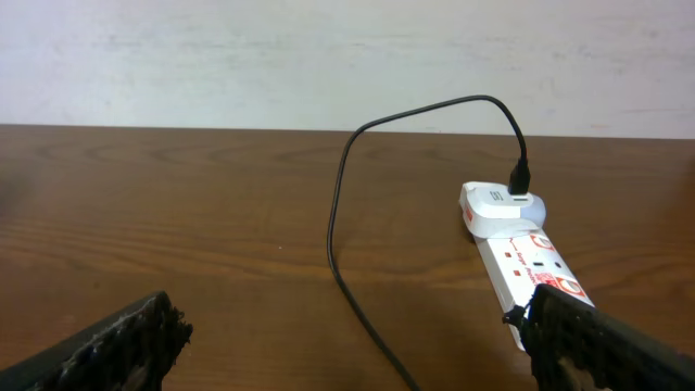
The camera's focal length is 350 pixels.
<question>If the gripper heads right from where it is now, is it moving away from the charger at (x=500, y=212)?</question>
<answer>no</answer>
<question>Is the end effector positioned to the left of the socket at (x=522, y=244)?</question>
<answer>yes</answer>
